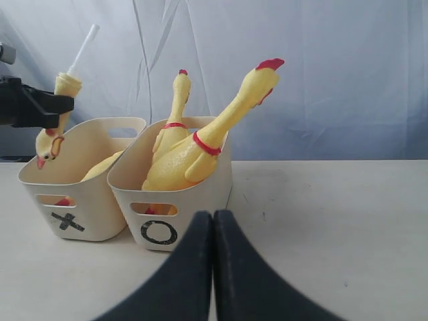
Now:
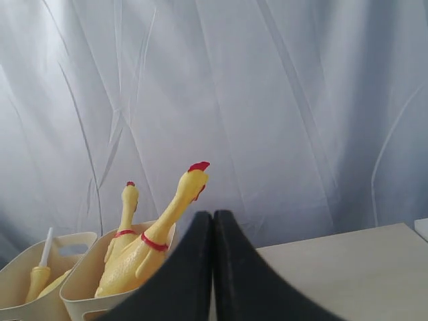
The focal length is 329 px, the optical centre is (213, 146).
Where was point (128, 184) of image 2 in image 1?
[180, 72]
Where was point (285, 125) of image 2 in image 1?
[383, 19]
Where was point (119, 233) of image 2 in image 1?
[168, 124]
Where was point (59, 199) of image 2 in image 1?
[109, 77]
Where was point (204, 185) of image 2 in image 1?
[272, 88]
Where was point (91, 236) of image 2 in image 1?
[140, 122]
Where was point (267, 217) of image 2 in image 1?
[328, 128]
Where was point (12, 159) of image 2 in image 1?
[60, 27]
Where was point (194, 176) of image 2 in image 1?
[263, 76]
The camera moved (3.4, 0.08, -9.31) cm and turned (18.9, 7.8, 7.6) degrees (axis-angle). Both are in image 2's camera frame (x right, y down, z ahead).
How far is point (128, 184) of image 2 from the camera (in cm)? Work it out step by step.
Match in image 1: (180, 72)
Lens distortion: small
Without the rotation = (180, 72) rotated by (-18.9, -7.8, -7.6) degrees = (132, 189)
Parallax in y = 189 - 184 = 5 px, too small to triangulate
Estimated depth ~ 82.0 cm
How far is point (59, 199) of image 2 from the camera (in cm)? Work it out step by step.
Match in image 1: (109, 77)
Lens distortion: small
Without the rotation = (109, 77) rotated by (-18.9, -7.8, -7.6) degrees = (57, 204)
Parallax in y = 204 - 199 = 5 px, too small to triangulate
Estimated depth ~ 97.2 cm
